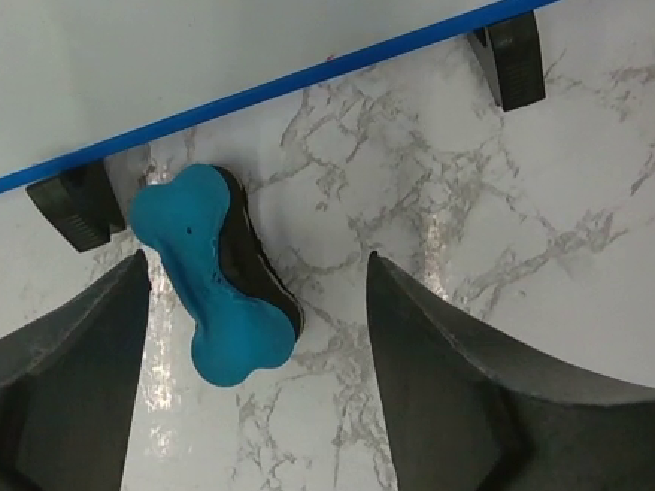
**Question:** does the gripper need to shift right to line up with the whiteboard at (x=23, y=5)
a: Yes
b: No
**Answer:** b

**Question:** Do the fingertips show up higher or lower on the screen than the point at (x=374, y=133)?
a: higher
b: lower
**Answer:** b

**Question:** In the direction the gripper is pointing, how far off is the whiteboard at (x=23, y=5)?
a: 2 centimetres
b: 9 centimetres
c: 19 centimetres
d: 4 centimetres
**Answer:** b

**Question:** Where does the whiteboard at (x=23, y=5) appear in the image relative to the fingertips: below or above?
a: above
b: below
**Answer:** a

